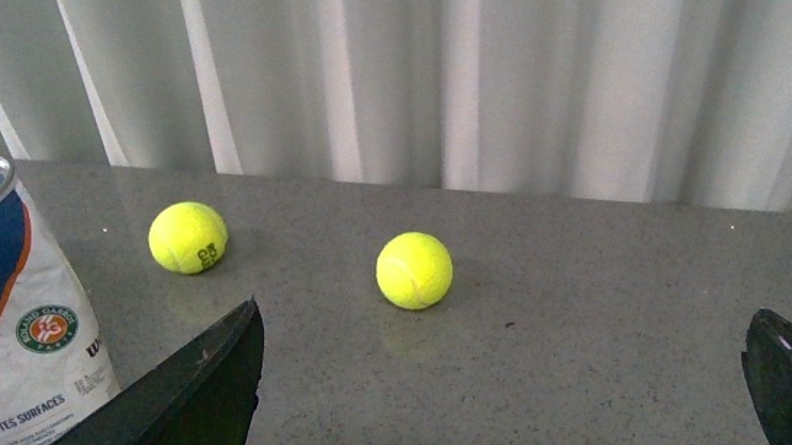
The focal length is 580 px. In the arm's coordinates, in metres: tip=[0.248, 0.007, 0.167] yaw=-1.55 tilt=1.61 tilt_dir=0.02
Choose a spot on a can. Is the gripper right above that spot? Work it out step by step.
Can: pixel (34, 332)
Going straight down, the gripper lands: below the image
Offset right in the image ≈ -0.220 m
Offset up in the image ≈ 0.145 m
Image right, in the arm's axes = (cos(yaw), sin(yaw)) = (cos(-1.55), sin(-1.55)) = (0.021, -1.000)
Image up, in the arm's axes = (-sin(yaw), cos(yaw)) = (1.000, 0.021)
Move = offset right × image right + offset up × image up = -0.220 × (0.021, -1.000) + 0.145 × (1.000, 0.021) = (0.140, 0.223) m
Goal = tip + move = (0.248, 0.007) + (0.140, 0.223) = (0.388, 0.230) m
Length of the move = √(0.140² + 0.223²) = 0.263 m
Lined up (within 0.02 m)? 0.263 ≥ 0.02, so no
